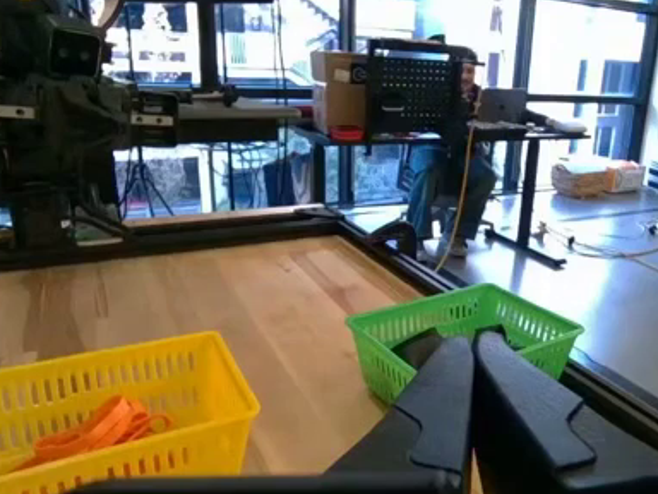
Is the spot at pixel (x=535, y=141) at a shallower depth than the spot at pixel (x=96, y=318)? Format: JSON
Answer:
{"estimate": false}
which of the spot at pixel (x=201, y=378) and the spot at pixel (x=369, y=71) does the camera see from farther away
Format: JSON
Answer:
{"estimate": "spot at pixel (x=369, y=71)"}
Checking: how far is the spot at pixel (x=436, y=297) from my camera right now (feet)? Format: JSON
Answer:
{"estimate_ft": 1.5}
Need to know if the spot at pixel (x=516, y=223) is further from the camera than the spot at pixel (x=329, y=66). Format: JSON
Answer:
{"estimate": true}
